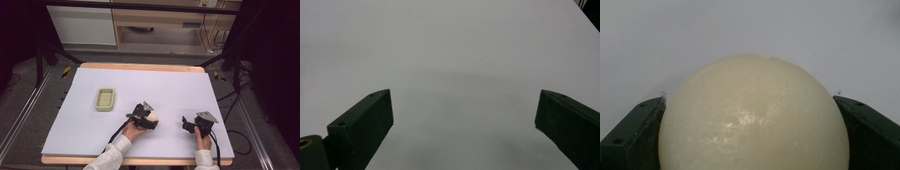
I'd like to know how much farther the surface at <680, 4> is than the surface at <793, 117> from where the camera is. Roughly is fine.
=> Around 7 centimetres deeper.
What is the depth value of the cream ball at <754, 142>? Roughly is fine.
=> I'd say 7 centimetres.
I'm checking: the surface at <627, 17> further than 10 centimetres from the camera? Yes or no?
=> Yes
how far between the cream ball at <754, 142> and the surface at <652, 5>
Roughly is fine.
=> The distance is about 12 centimetres.
Give the depth of the surface at <730, 53> relative to the camera. Roughly is fine.
=> Maybe 13 centimetres.
